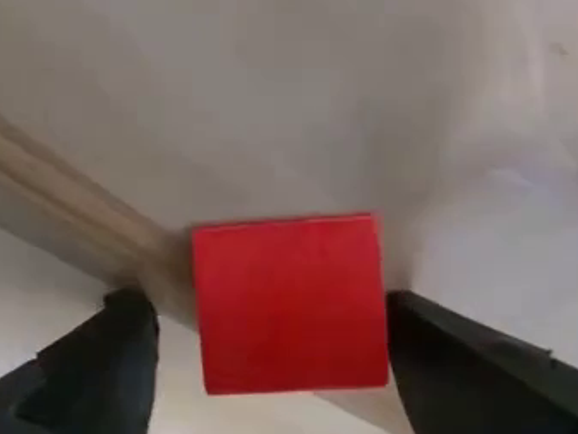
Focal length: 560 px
the small red square plastic block near (289, 302)–the spot at pixel (421, 69) distance: 4.1 centimetres
the spot at pixel (114, 229)–the spot at pixel (472, 383) distance: 5.7 centimetres
the spot at pixel (390, 230)–the spot at pixel (292, 196) distance: 1.8 centimetres
the spot at pixel (462, 398)–the spot at pixel (518, 289) distance: 3.3 centimetres
the small red square plastic block near (289, 302) z-depth: 9.1 centimetres
